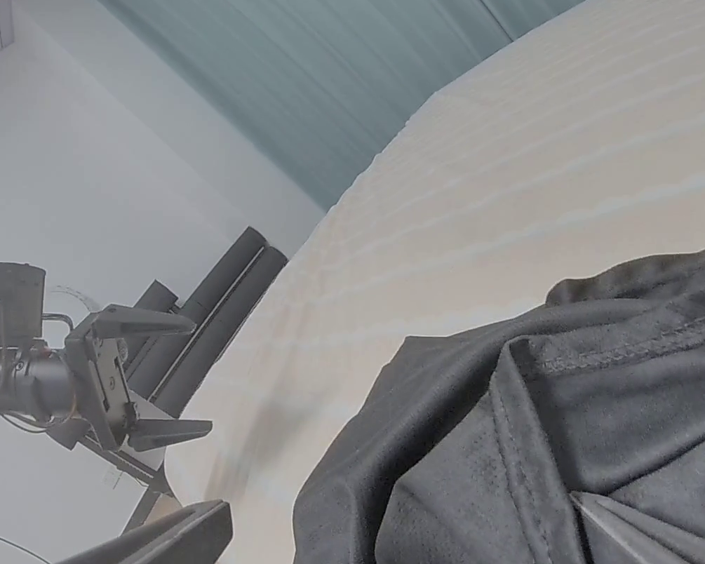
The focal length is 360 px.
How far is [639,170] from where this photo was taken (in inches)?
7.74

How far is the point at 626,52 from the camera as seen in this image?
13.35 inches

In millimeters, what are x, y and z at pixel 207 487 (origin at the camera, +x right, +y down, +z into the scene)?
(-161, 216, 344)

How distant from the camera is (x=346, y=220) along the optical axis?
0.72m

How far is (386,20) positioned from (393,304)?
62.90 inches

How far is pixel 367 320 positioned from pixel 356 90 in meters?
1.75

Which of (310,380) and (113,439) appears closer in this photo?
(113,439)

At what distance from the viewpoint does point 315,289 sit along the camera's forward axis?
1.744ft

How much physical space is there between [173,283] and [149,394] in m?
0.68

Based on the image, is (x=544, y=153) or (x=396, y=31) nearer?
(x=544, y=153)

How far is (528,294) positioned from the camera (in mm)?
201

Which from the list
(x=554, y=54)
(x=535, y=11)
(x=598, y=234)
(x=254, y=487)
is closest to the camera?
(x=598, y=234)

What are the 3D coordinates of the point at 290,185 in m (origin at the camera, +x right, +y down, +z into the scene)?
(-0.430, -0.660, 2.476)

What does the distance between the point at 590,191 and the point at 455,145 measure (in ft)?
1.18

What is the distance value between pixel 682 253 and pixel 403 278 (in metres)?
0.24

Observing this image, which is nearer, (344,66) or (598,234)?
(598,234)

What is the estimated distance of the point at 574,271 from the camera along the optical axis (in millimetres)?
185

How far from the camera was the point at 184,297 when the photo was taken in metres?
2.10

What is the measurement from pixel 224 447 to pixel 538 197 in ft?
1.34

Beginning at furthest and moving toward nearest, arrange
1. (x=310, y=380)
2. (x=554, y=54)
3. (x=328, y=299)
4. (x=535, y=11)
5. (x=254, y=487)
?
(x=535, y=11) > (x=554, y=54) > (x=328, y=299) > (x=310, y=380) > (x=254, y=487)

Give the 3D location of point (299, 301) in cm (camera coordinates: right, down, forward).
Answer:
(-8.1, 2.9, 54.8)

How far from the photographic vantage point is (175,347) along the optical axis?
73.03 inches

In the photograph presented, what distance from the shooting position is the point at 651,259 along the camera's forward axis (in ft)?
0.43
